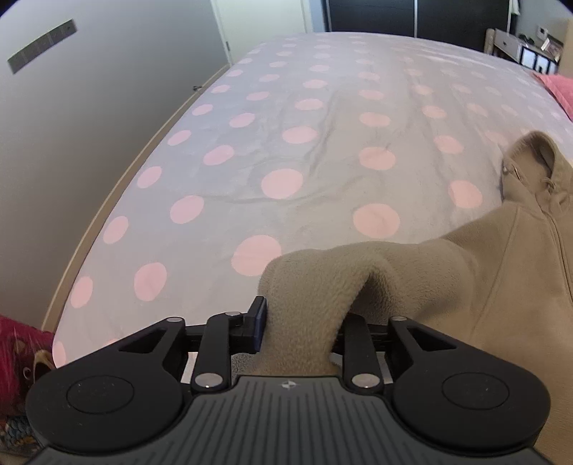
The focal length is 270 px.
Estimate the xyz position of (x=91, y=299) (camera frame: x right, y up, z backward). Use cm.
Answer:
(-37.3, -11.7, -38.7)

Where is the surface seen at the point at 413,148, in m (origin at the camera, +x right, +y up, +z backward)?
(0.247, 0.180, -0.479)

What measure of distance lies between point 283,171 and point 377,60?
69.6 cm

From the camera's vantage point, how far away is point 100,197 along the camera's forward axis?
3.875 feet

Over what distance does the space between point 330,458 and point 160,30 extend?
2.036 meters

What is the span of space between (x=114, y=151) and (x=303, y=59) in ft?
3.668

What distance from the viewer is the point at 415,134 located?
50.5 cm

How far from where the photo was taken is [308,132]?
543 millimetres

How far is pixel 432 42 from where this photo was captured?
0.960 metres

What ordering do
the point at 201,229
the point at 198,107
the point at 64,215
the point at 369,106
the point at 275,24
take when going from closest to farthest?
1. the point at 201,229
2. the point at 369,106
3. the point at 198,107
4. the point at 64,215
5. the point at 275,24

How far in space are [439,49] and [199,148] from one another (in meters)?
1.179

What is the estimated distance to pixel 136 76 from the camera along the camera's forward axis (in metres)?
1.181

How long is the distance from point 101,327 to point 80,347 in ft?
0.228

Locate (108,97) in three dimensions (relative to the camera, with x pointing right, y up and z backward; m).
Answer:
(-0.994, 0.763, -1.050)

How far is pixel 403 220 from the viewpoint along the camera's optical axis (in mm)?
381

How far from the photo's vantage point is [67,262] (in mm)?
1012

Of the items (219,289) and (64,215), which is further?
(64,215)

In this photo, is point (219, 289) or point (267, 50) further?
point (267, 50)

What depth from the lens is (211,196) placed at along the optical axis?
0.474 meters

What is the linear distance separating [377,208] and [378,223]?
0.097 feet

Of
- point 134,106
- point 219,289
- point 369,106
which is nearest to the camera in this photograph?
point 219,289

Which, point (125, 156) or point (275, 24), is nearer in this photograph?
point (125, 156)

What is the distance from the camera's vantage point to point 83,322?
1.186ft
